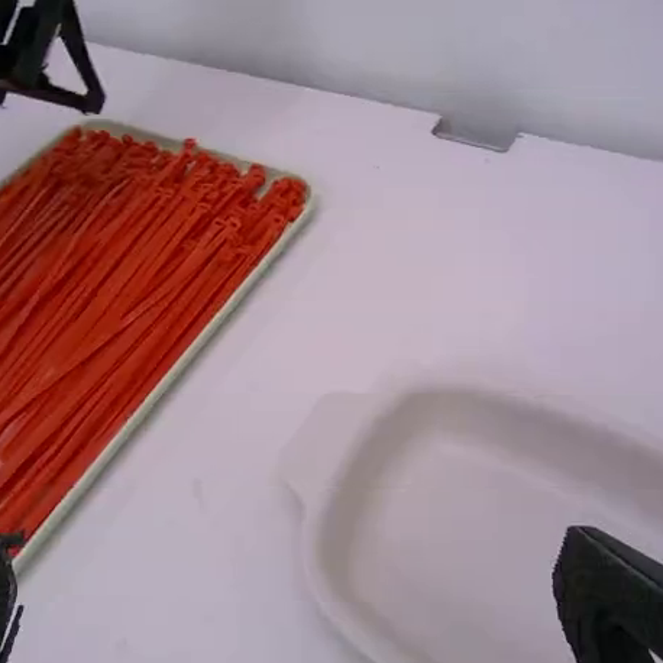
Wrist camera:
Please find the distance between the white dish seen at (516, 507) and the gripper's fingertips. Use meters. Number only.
0.222
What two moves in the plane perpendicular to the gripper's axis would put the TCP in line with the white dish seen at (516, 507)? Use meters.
right: 0.113; down: 0.119
